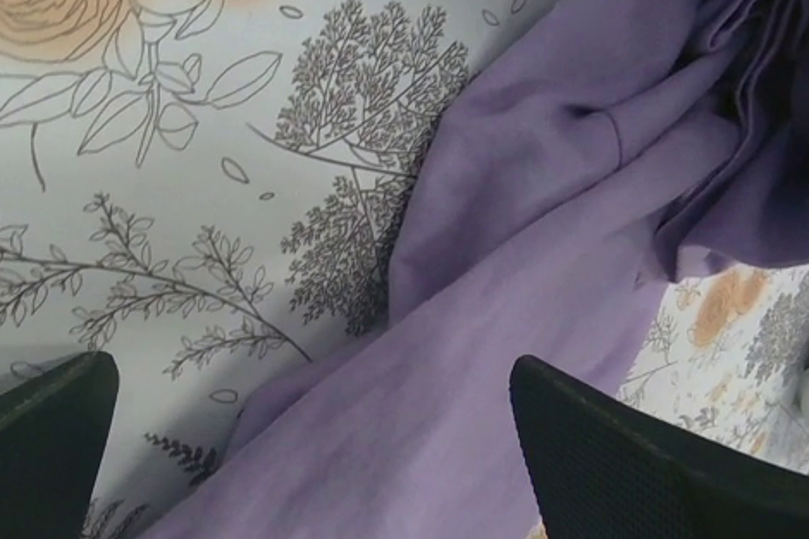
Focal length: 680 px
[request] Which way should someone move the flowered cover seen at (734,336) so it appears centred left-to-right in the photo, with the camera unchanged?
[reply] Left.
[request] Against the flowered cover seen at (734,336), is the lilac cloth seen at (654,138) down or up in the picture?
[reply] Up.
[request] In comparison to the flowered cover seen at (734,336), how is the lilac cloth seen at (654,138) placed relative to the camera: farther or closer?
[reply] Closer.
[request] Does the lilac cloth seen at (654,138) have to be pushed rightward to align with the gripper, assuming the gripper remains in place?
[reply] No.
